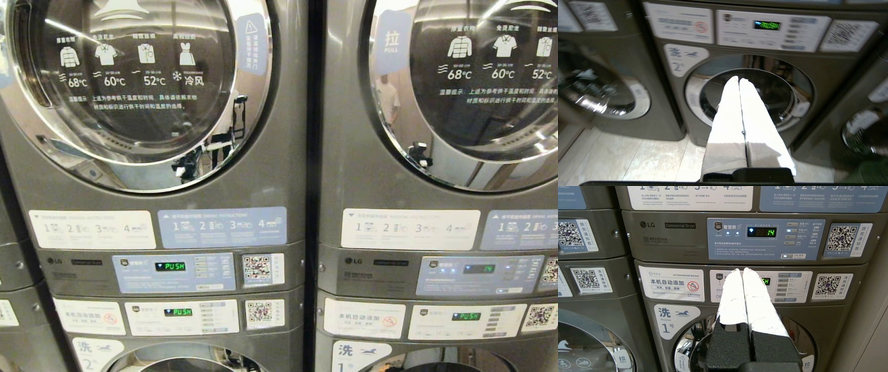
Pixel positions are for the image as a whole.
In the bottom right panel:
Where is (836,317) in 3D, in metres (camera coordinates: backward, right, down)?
(-0.565, 0.360, 0.122)

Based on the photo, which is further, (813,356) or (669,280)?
(813,356)

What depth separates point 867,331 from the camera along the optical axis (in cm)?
56.9

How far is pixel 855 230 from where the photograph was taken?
42.9 centimetres

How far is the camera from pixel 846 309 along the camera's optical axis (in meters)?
0.554

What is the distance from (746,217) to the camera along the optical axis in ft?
1.359

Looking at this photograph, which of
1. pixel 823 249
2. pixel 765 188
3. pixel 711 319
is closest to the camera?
pixel 765 188

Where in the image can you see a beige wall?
(883, 320)

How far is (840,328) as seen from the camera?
591 mm

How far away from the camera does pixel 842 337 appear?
2.181 feet

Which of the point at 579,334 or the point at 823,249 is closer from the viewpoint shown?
the point at 823,249

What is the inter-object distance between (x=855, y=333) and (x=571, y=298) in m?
0.935

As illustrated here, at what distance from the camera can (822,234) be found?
0.426 m

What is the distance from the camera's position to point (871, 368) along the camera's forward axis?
0.625m

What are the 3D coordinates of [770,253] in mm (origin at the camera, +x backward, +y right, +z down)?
(-449, 119, -65)

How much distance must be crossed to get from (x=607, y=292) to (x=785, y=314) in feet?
1.805

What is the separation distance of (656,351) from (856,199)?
0.812 metres

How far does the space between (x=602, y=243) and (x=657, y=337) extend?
339mm
